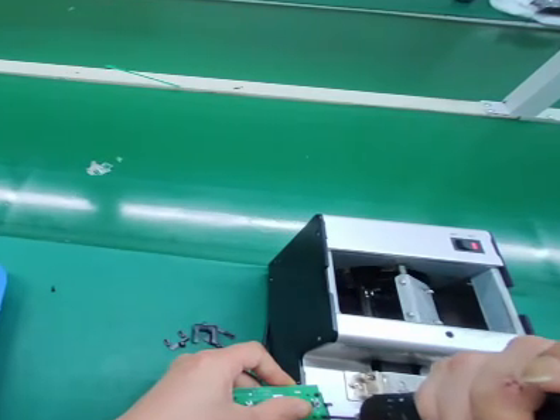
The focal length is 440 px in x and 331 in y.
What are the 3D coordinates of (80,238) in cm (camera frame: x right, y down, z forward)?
(-21.7, 4.2, 45.2)

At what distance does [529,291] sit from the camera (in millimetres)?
639

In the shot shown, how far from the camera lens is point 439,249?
0.377 m

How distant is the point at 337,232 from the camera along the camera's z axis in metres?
0.363

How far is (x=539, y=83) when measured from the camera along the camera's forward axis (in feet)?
2.695

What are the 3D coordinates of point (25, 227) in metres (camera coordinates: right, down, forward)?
(-0.282, 0.026, 0.442)

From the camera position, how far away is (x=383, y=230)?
1.256 feet

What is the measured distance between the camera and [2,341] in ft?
1.171

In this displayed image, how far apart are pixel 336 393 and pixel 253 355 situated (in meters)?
0.073

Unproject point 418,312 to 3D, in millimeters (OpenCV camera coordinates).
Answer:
(87, 94, 357)

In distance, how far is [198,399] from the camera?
10.49 inches

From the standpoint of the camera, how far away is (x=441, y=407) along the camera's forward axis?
20.3 centimetres

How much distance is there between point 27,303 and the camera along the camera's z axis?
380 mm
